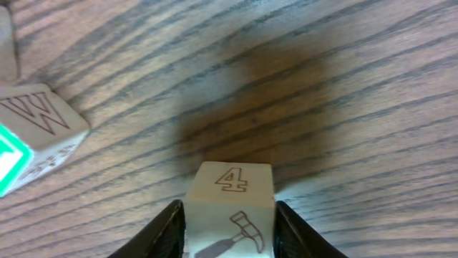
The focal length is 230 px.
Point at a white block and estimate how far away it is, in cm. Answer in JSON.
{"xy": [230, 203], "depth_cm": 7.9}
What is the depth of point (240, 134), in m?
0.099
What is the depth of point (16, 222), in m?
0.133
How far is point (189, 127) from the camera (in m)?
0.101
